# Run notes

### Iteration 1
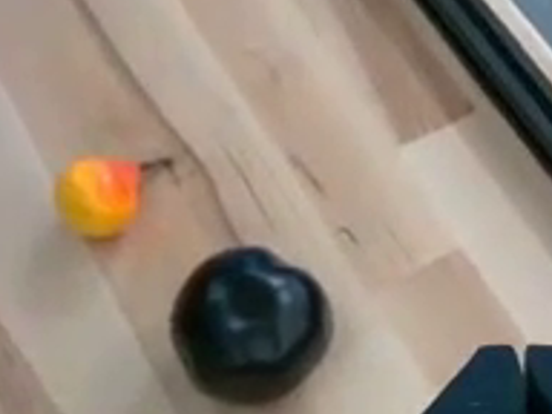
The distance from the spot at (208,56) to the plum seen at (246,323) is 155 millimetres.
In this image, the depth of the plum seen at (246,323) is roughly 335 millimetres.
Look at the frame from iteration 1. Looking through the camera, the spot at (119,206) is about 386 millimetres away.

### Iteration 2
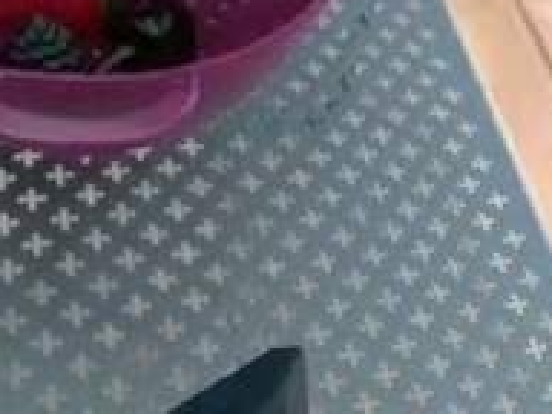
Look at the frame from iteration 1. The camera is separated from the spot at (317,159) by 413 millimetres.
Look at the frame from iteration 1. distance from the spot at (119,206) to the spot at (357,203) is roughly 96 millimetres
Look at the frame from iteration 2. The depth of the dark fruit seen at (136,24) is 296 millimetres.
